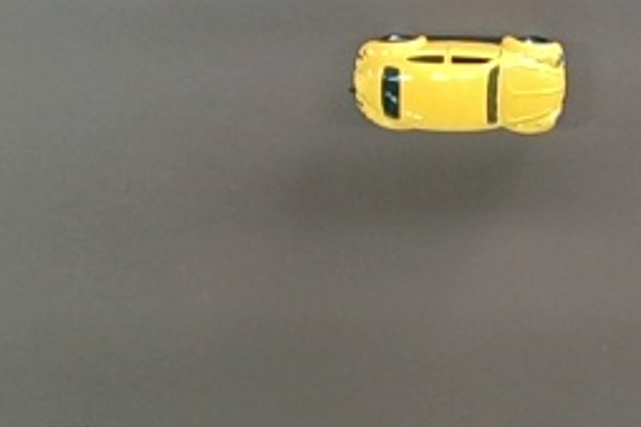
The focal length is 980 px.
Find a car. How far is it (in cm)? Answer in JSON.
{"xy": [460, 87], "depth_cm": 47.0}
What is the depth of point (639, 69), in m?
0.507
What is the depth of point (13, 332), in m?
0.549
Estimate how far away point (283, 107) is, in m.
0.514
